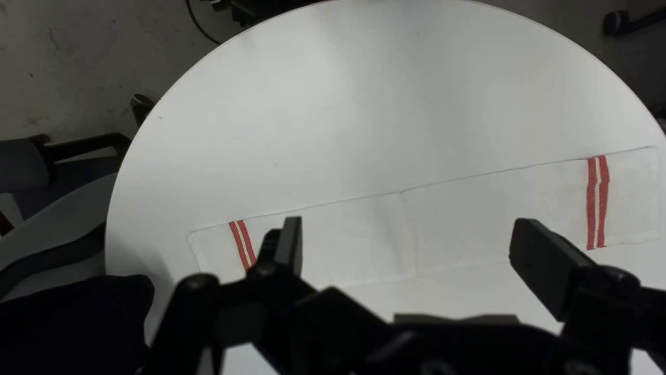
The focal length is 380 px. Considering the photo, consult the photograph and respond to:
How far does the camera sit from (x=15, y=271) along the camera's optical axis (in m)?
0.488

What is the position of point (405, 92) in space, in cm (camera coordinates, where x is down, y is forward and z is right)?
(-12.9, 51.6, 9.7)

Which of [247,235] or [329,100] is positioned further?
[247,235]

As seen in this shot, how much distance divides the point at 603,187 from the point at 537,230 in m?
0.490

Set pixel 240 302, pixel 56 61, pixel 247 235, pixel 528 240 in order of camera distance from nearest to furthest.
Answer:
pixel 240 302
pixel 528 240
pixel 247 235
pixel 56 61

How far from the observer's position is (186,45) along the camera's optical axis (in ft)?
4.152

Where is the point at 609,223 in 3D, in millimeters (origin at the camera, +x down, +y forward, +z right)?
(51, 546, 395)

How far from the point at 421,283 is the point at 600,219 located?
0.270 metres

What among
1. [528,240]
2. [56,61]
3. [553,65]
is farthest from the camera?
[56,61]

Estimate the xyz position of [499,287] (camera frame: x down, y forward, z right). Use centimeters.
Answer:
(15.3, 59.0, 25.7)

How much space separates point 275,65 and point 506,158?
343 mm

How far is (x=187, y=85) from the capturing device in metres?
0.541

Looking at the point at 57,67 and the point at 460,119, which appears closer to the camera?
the point at 460,119

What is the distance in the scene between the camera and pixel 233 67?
52.7cm

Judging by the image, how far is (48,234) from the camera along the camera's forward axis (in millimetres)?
568

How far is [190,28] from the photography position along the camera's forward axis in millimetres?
1251

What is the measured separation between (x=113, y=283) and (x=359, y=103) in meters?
0.420

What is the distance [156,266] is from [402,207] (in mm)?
412

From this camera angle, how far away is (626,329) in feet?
0.282

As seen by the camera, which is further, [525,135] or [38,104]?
[38,104]

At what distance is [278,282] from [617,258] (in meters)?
0.630

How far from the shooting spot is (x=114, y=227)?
2.019 ft

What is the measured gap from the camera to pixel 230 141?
0.558 metres
